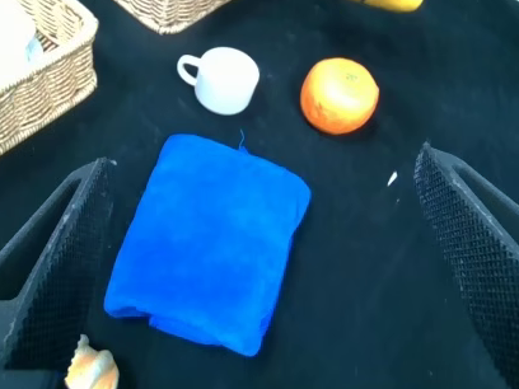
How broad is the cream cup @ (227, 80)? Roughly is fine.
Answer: 6 cm, roughly.
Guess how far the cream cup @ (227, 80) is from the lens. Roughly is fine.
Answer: I'd say 37 cm.
